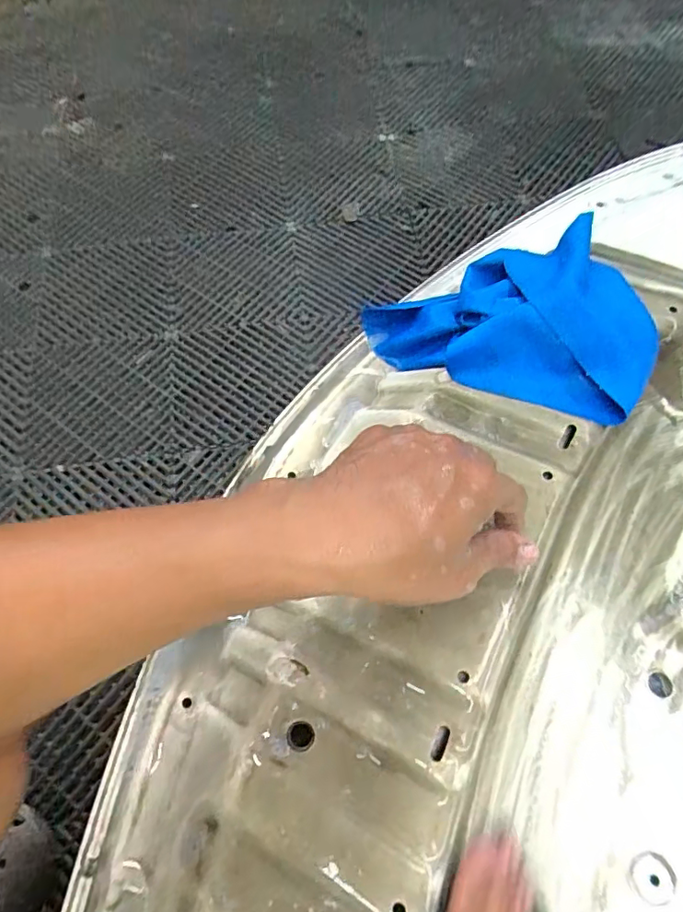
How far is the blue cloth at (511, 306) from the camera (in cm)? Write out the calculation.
Edge pixels: (395, 370), (619, 272)
Real size ≈ 20.1 cm
Size in pixels = √((619 − 395)² + (370 − 272)²) = 244 px
Focal length ≈ 530 px
Distance from the camera = focal length × real size / size in pixels = 530 × 20.1 / 244 = 43.7 cm
